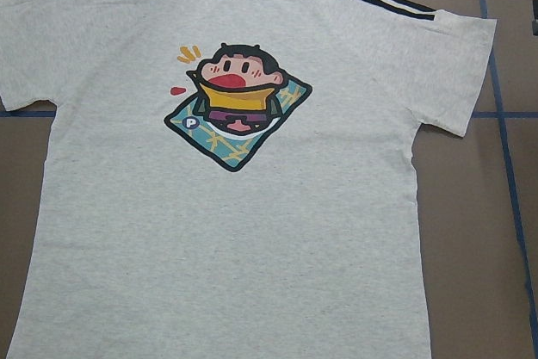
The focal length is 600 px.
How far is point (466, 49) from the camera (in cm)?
94.3
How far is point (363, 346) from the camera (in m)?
0.784
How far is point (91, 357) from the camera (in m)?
0.770
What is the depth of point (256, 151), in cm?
87.1
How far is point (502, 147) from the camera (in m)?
0.885
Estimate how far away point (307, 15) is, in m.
0.964
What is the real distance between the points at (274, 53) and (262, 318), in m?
0.407
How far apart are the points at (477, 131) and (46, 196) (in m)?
0.633
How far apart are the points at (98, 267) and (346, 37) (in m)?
0.510
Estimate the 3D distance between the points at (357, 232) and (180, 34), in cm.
41.1
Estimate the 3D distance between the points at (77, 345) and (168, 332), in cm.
11.7
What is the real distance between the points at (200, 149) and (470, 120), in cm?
40.3
